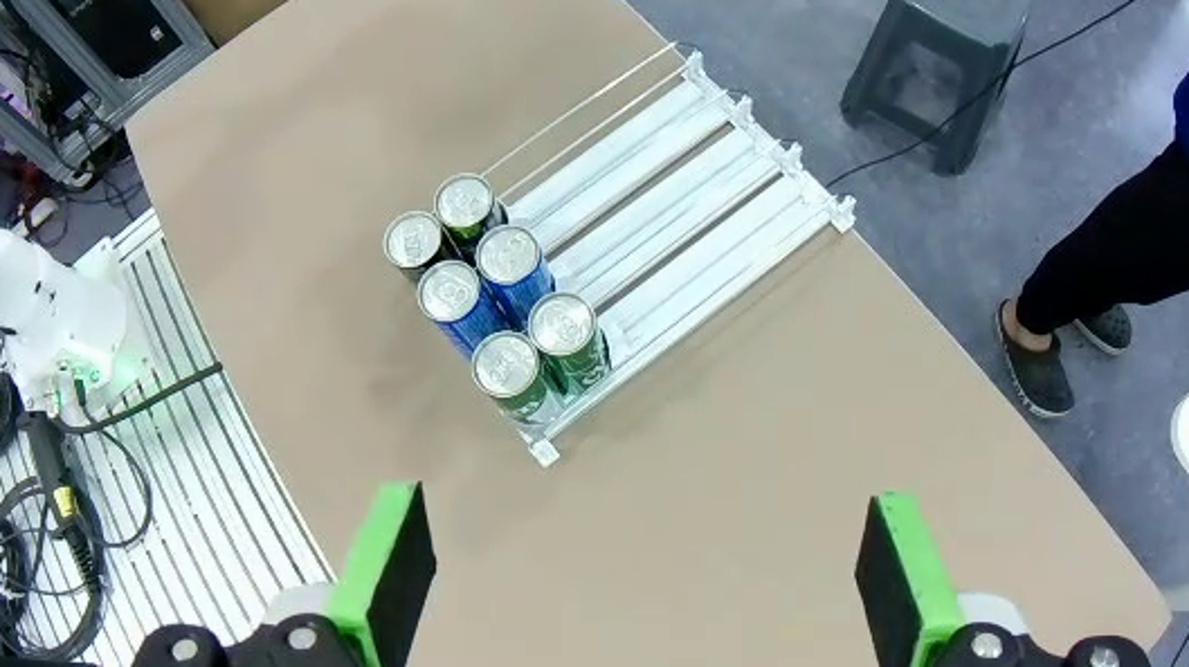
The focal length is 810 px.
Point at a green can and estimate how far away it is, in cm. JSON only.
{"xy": [567, 331], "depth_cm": 60.8}
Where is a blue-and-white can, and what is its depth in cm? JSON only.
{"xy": [511, 261], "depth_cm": 63.1}
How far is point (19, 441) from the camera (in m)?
0.89
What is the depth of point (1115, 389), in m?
1.59
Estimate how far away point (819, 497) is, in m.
0.68
